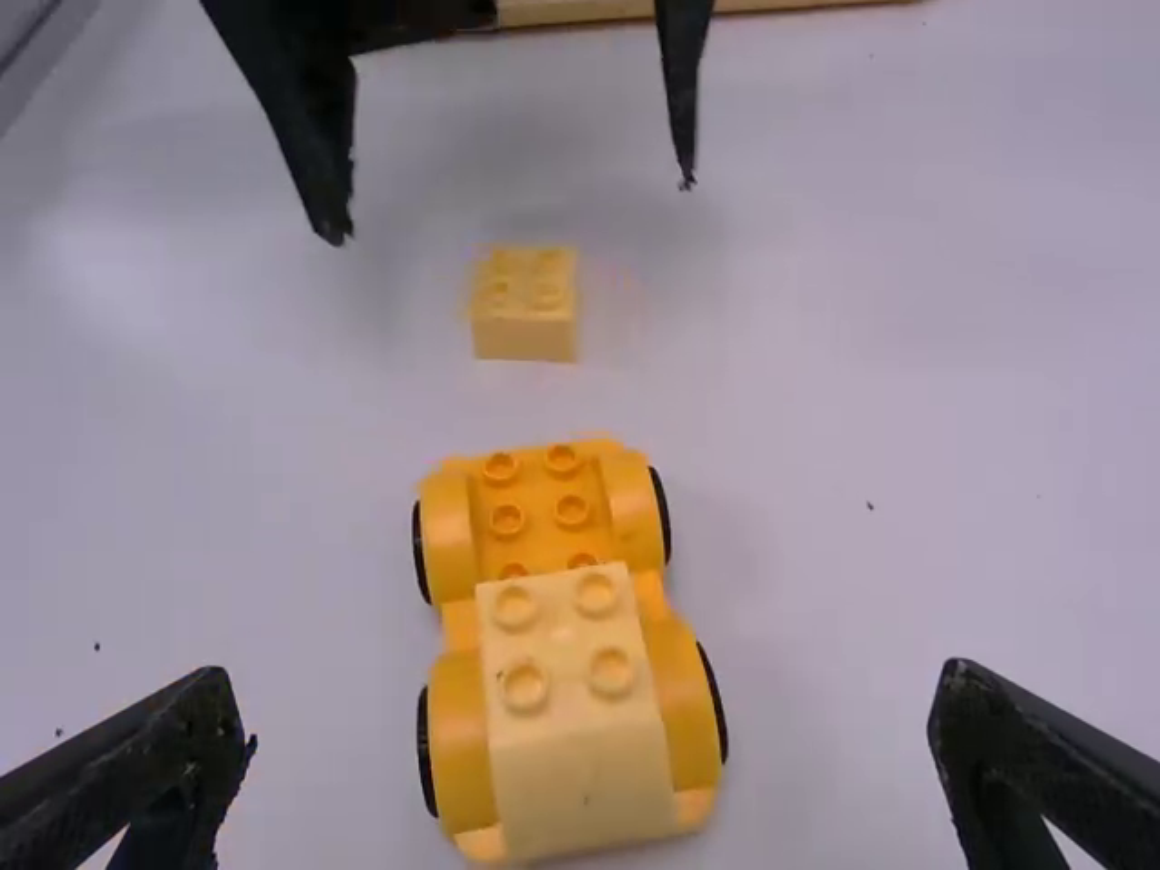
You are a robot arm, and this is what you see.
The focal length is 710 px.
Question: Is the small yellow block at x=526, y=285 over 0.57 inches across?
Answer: yep

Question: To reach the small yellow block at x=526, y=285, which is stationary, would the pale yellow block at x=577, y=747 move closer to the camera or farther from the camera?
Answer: farther

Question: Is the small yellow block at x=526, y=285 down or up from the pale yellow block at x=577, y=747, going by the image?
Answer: up

